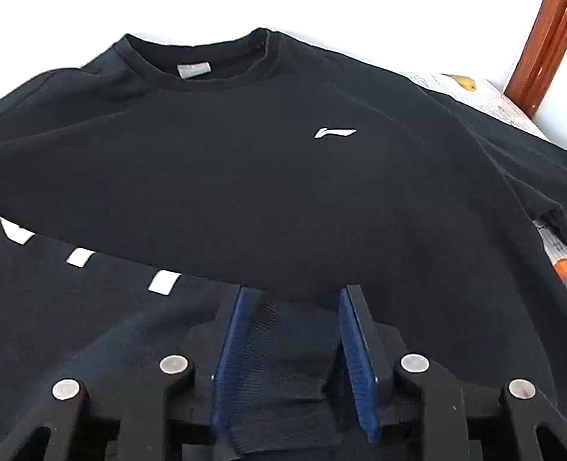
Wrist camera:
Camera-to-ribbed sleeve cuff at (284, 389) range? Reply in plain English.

196 mm, roughly.

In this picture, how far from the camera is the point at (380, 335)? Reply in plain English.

The point at (380, 335) sits about 94 mm away.

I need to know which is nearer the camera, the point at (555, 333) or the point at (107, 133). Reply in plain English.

The point at (555, 333), by the look of it.

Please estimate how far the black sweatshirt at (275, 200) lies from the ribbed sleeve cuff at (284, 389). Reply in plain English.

Just about 147 mm.

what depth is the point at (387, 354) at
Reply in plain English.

86 mm or so.

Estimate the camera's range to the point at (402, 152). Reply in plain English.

Roughly 338 mm from the viewpoint.

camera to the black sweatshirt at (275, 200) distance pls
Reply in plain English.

It's about 287 mm away.

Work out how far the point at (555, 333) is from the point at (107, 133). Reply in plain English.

Around 426 mm, point to point.

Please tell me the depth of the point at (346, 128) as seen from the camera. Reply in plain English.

348 mm, roughly.

